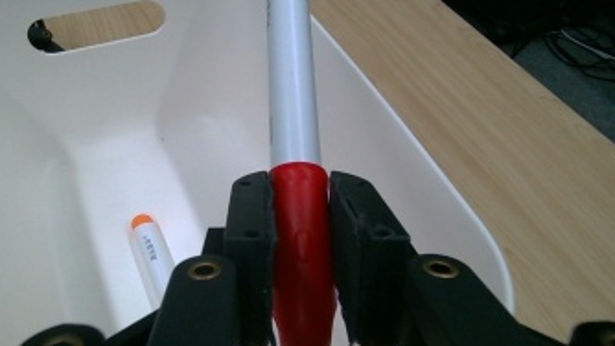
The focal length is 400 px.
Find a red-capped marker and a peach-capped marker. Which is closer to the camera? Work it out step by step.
Red-capped marker: pixel (302, 282), depth ≈ 8.9 cm
Peach-capped marker: pixel (146, 236), depth ≈ 26.1 cm
Comparison: 8.9 < 26.1
Closer: red-capped marker
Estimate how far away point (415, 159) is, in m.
0.151
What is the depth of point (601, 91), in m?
1.475
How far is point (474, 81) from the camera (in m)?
0.407
